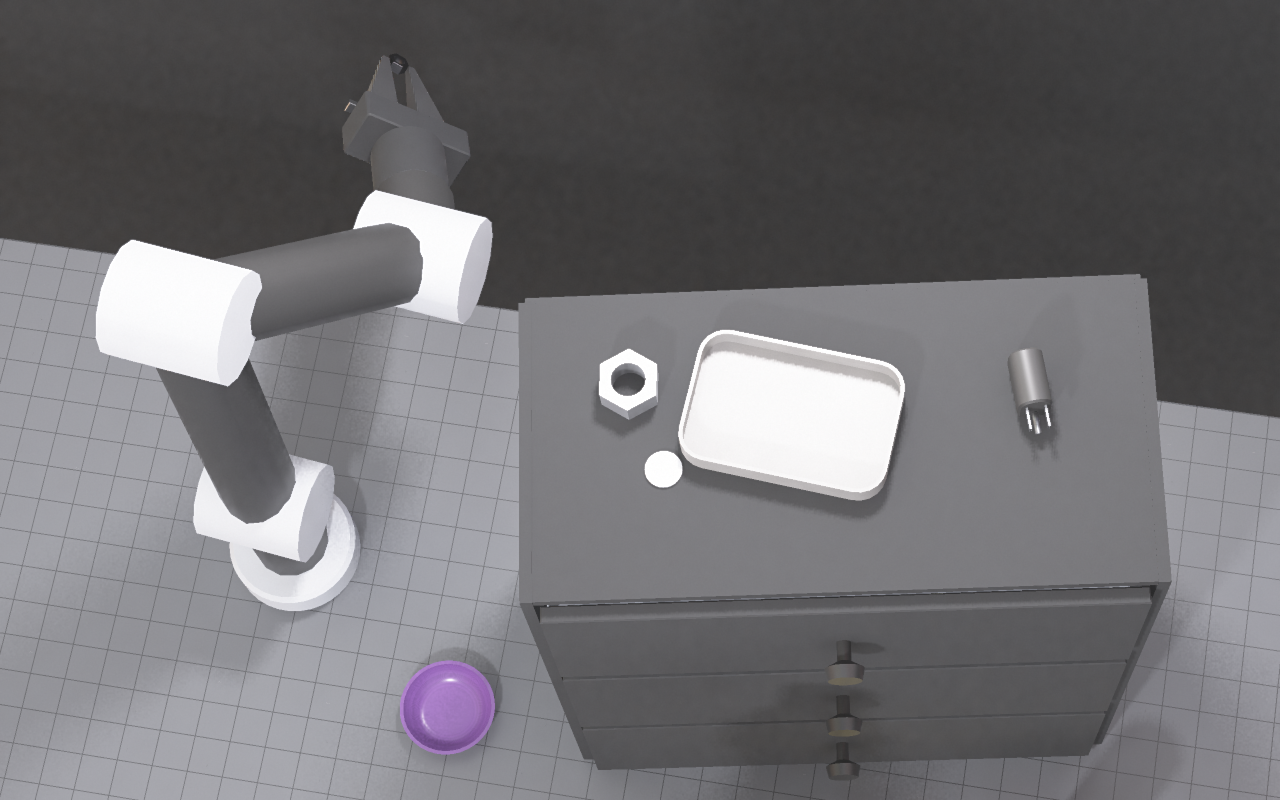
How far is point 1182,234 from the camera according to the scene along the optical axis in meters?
2.653

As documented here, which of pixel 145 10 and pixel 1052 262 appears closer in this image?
pixel 145 10

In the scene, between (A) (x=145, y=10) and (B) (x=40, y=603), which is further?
(A) (x=145, y=10)

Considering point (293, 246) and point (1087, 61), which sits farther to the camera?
point (1087, 61)

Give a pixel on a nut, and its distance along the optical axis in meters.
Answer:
[620, 368], 1.889 meters

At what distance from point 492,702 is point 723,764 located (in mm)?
202

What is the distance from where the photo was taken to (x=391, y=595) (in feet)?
7.843

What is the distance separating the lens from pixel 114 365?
8.130 feet

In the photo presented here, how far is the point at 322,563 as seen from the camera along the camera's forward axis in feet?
7.768

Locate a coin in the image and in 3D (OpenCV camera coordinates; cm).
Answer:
[663,469], at (1.6, 4.7, 187.5)

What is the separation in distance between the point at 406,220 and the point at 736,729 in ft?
1.564

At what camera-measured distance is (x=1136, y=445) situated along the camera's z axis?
1860 millimetres

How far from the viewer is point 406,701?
2343mm

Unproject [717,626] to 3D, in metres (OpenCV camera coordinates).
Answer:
(0.052, 0.153, 1.873)

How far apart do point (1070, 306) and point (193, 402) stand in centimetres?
63.2

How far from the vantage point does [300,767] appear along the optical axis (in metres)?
2.346

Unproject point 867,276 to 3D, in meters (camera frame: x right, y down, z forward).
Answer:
(0.238, -0.129, 2.895)

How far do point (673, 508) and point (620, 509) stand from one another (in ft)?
0.118

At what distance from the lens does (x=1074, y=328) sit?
1.891 metres
